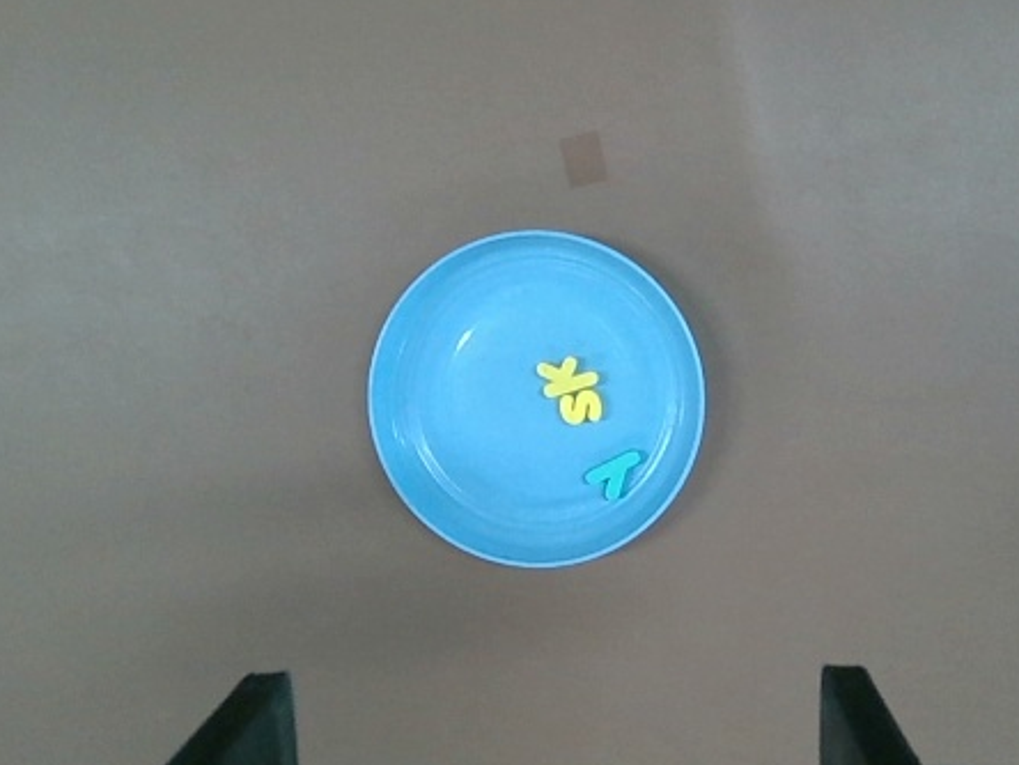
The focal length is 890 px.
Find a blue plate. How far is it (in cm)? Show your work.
Position in the image: (522, 488)
Opposite edges: (368, 399), (703, 399)
Apparent size = 703 - 368 = 335 px
Real size ≈ 19.8 cm
Distance from the camera = focal length · real size / apparent size = 890 · 19.8 / 335 = 52.6 cm
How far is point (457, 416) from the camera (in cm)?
54.3
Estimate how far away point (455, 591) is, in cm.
55.6
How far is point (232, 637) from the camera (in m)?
0.57
